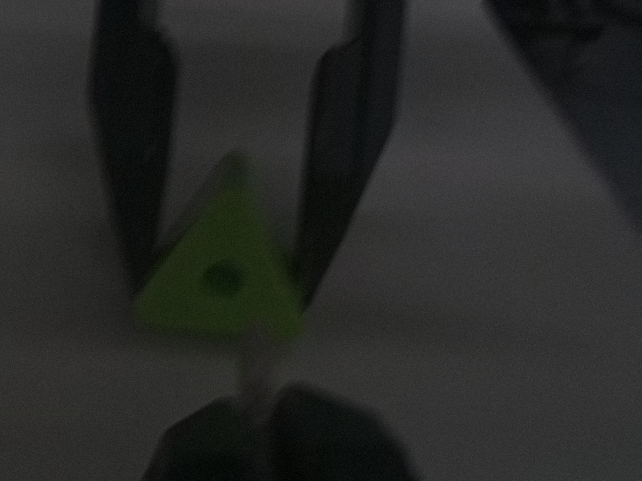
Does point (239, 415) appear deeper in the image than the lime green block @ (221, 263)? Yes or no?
No
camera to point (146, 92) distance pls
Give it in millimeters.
174
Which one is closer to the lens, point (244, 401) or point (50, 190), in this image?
point (244, 401)
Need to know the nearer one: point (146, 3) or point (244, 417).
point (244, 417)
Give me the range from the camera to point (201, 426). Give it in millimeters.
83
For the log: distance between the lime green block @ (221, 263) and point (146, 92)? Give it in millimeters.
37
